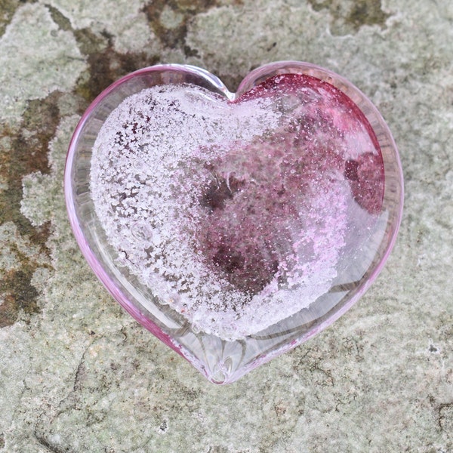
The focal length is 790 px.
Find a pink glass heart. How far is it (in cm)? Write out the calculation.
Location: (235, 206)
Edges: (67, 197), (400, 215)
Size in pixels = sqrt((400 - 67)^2 + (215 - 197)^2) = 333 px
True size: about 8.0 cm
Depth = focal length * true size / size in pixels = 790 * 8.0 / 333 = 19.0 cm
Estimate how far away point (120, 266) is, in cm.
19.3
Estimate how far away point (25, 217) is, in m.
0.214
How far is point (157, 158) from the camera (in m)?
0.188
